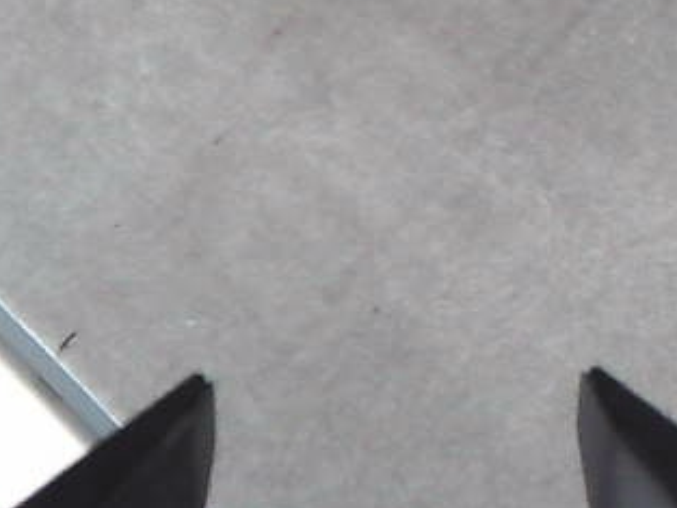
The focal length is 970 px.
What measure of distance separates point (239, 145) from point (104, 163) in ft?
0.19

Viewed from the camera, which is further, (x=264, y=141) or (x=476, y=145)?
(x=264, y=141)

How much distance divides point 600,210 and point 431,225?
0.06 metres

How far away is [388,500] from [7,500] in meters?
0.14

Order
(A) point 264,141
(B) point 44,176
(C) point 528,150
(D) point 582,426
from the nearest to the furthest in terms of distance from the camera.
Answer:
(D) point 582,426, (C) point 528,150, (A) point 264,141, (B) point 44,176

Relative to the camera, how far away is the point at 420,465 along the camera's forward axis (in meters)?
0.31

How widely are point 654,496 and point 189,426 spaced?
5.0 centimetres

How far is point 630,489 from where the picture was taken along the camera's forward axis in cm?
10.0

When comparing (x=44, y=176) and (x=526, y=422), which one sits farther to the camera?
(x=44, y=176)

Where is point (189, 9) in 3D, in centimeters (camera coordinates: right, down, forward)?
(-6.1, -10.1, 39.8)

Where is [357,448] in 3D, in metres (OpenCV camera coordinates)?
(0.006, 0.062, 0.317)

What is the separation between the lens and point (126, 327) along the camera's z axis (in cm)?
35.9

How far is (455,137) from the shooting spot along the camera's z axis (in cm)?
34.0

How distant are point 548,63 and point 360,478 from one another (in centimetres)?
15.5

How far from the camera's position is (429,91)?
1.145 ft

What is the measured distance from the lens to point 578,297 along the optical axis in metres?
0.31

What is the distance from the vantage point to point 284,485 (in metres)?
0.32

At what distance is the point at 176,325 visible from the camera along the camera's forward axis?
0.35 metres

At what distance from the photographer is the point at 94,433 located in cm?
35.1

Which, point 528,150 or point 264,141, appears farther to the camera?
point 264,141

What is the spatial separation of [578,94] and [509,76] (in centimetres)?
2.6

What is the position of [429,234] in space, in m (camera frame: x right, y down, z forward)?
(0.031, -0.007, 0.331)

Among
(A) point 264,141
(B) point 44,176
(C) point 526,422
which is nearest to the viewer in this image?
(C) point 526,422
